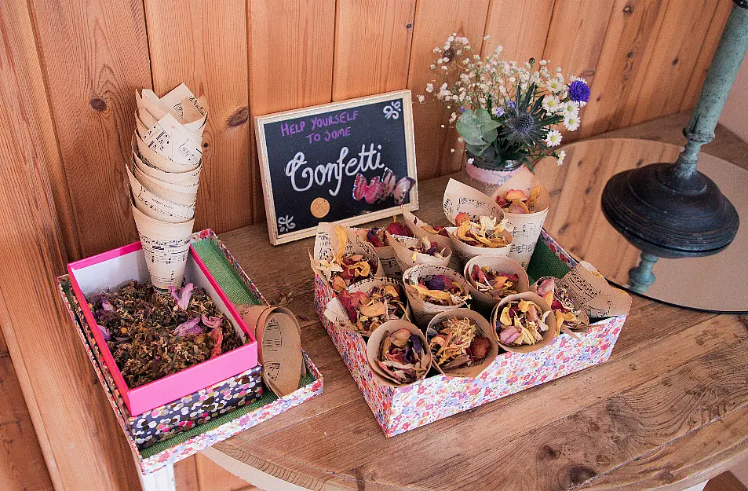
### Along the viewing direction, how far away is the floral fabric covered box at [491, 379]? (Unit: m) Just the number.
1.11

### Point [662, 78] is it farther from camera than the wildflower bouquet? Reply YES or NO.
YES

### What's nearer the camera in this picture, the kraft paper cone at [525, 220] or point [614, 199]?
kraft paper cone at [525, 220]

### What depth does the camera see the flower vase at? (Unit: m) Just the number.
1.33

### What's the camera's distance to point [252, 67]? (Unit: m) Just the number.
1.20

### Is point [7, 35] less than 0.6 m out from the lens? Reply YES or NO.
NO

